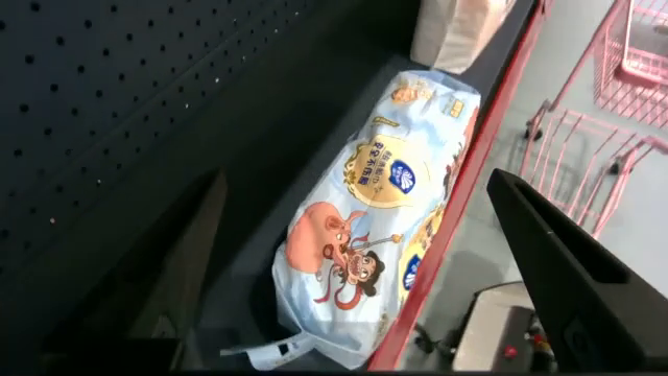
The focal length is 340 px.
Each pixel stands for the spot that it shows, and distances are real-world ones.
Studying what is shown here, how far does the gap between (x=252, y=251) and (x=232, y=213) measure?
46 mm

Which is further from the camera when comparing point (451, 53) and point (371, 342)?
point (451, 53)

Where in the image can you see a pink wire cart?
(626,72)

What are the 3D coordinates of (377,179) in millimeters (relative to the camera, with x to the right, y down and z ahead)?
(29, -9, 221)

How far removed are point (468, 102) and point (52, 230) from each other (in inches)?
14.53

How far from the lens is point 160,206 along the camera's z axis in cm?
33.8

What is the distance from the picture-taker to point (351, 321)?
18.1 cm

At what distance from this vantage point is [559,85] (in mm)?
1759

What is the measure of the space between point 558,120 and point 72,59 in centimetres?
185.6

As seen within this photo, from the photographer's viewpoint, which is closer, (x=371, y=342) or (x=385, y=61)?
(x=371, y=342)

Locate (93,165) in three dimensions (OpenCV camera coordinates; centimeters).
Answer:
(-21.8, -2.5, 31.4)

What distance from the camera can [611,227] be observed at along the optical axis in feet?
4.32

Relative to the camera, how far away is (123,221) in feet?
1.09

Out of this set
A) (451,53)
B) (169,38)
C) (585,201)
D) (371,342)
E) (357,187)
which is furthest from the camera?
(585,201)

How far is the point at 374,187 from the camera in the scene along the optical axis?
0.718 ft

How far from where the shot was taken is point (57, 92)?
0.27 meters

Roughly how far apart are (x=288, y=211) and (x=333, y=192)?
0.12 metres

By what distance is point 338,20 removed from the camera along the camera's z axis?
1.720 feet
